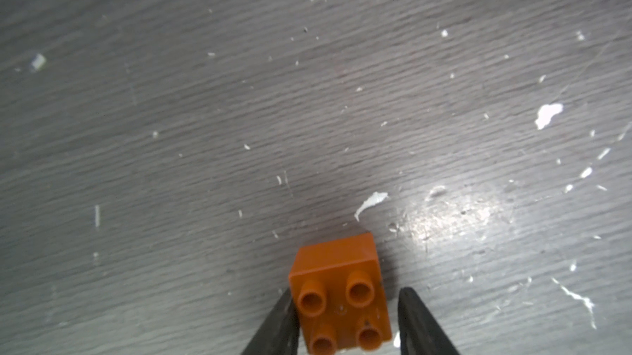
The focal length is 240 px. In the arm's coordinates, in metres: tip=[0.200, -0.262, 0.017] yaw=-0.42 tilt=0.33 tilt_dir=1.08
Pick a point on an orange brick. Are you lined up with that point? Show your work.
Orange brick: at (335, 254)
Going straight down, the gripper lands at: (344, 302)
Gap right in the image ≈ -0.003 m
Gap up in the image ≈ 0.024 m
Image right, in the arm's axes = (cos(yaw), sin(yaw)) = (cos(-0.42), sin(-0.42)) = (0.913, -0.408)
Image up, in the arm's axes = (-sin(yaw), cos(yaw)) = (0.408, 0.913)
Move = gap right · image right + gap up · image up = -0.003 · (0.913, -0.408) + 0.024 · (0.408, 0.913) = (0.007, 0.023) m
Target = tip + move = (0.200, -0.262) + (0.007, 0.023) = (0.207, -0.239) m
Length of the move = √(0.007² + 0.023²) = 0.024 m
Lined up (within 0.02 m)? 0.024 ≥ 0.02, so no
